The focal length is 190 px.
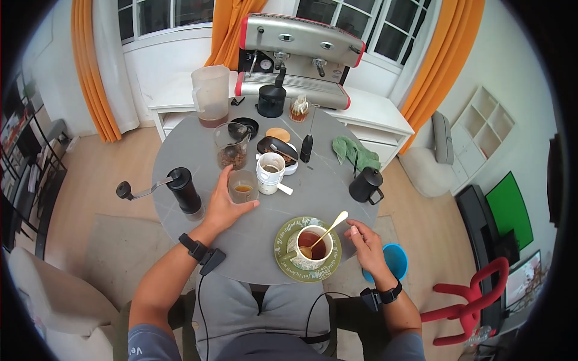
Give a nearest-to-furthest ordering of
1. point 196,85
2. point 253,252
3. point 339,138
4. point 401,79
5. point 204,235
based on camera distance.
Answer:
point 204,235 < point 253,252 < point 196,85 < point 339,138 < point 401,79

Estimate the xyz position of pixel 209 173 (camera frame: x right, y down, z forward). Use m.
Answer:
(-0.198, -0.020, 0.510)

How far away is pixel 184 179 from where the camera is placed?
0.32 m

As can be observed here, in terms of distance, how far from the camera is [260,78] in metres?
0.84

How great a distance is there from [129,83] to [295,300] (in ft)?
5.92

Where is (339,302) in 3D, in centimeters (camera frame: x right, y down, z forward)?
(23.9, 48.3, 59.1)

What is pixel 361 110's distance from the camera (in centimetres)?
109.1

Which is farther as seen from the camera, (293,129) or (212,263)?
(293,129)

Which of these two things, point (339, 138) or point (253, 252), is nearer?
point (253, 252)

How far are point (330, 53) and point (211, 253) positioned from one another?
3.158 feet

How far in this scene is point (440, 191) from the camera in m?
1.43

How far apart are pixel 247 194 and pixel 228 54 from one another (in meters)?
1.06

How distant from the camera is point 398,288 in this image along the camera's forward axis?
0.30m

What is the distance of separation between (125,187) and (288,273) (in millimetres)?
382

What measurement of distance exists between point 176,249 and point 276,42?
86.9 centimetres

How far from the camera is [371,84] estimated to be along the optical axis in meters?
1.31

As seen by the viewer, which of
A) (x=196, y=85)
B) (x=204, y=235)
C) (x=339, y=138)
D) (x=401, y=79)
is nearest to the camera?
(x=204, y=235)

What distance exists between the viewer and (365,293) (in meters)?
0.34

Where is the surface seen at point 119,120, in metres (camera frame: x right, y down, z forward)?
(-1.418, -0.531, 1.121)

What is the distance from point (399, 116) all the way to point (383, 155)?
0.34 m

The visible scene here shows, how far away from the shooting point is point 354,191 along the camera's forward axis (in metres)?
0.53

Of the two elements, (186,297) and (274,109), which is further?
(274,109)

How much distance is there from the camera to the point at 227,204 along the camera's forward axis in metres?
0.38
